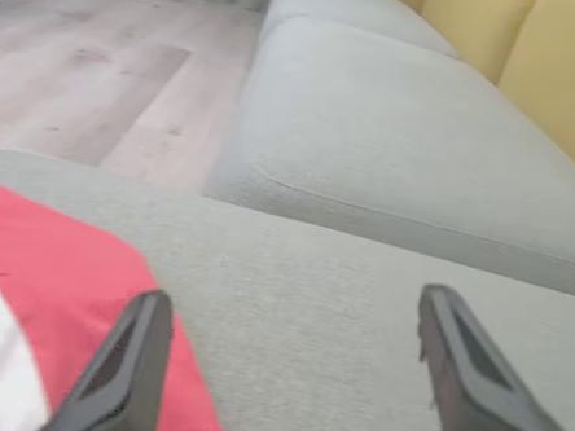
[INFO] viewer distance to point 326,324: 0.362 metres
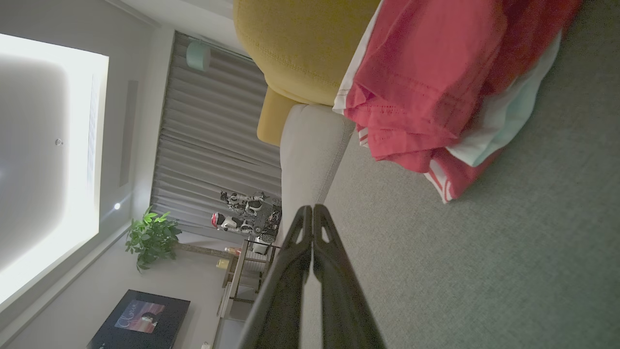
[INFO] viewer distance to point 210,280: 3.303 metres
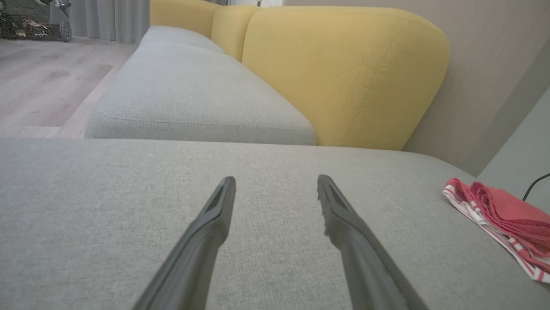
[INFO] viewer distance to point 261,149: 0.348 metres
